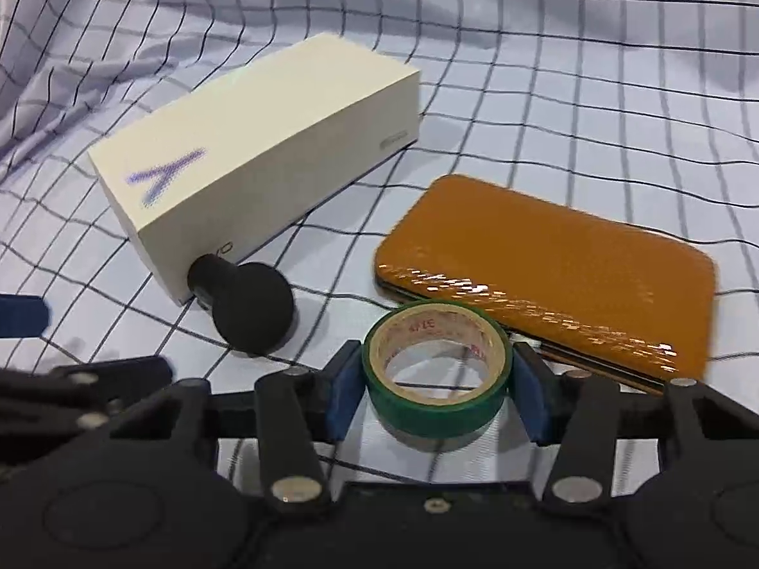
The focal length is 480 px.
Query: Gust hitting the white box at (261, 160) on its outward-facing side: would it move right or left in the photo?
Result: Right.
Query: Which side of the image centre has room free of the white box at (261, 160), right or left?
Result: Right.
